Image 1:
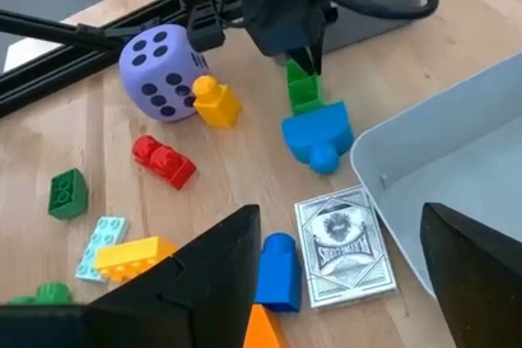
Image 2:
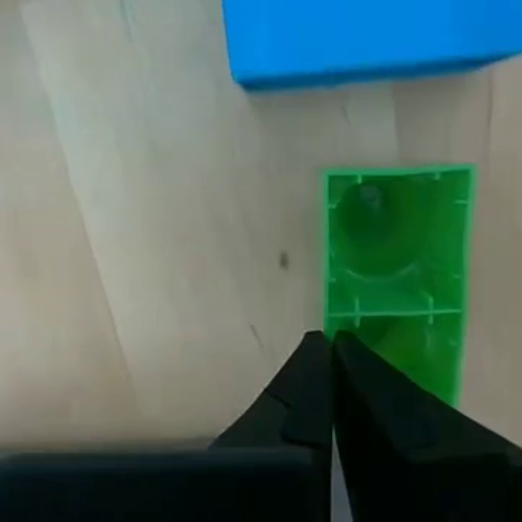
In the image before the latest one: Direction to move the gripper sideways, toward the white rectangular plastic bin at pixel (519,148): right.
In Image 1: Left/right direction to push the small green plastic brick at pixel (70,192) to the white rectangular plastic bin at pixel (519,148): right.
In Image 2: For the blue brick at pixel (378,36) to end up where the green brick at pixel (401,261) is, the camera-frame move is 1.0 cm right, 4.5 cm down and 2.2 cm forward.
